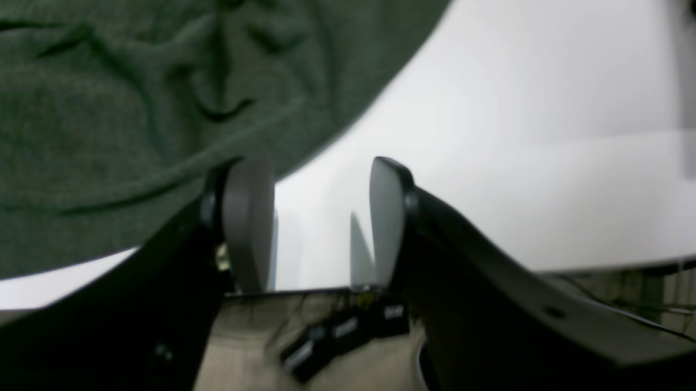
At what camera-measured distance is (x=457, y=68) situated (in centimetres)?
17.9

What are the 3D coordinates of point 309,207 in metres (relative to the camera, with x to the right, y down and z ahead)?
(-0.018, 0.006, 0.152)

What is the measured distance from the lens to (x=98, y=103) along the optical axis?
140 millimetres

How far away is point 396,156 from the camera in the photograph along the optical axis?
0.164m

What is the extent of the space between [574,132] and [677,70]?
0.103 m

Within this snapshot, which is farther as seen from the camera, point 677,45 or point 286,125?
point 677,45

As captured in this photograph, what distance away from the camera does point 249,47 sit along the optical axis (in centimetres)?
15.4

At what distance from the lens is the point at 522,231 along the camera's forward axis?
0.177 metres

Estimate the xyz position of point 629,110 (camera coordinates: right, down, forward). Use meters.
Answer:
(0.175, -0.053, 0.207)

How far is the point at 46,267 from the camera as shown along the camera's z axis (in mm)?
131

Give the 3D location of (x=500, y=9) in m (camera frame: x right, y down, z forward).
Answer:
(0.088, -0.108, 0.191)

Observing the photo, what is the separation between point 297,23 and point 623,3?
0.217 metres

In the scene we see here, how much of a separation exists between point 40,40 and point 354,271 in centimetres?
17.5

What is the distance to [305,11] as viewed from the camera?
16.1 centimetres

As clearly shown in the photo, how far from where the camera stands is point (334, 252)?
0.152 m

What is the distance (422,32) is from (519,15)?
6.7cm

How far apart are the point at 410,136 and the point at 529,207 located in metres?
0.077

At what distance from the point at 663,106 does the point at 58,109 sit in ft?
1.119

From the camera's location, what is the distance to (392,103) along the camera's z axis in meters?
0.167

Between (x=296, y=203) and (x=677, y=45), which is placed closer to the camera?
(x=296, y=203)
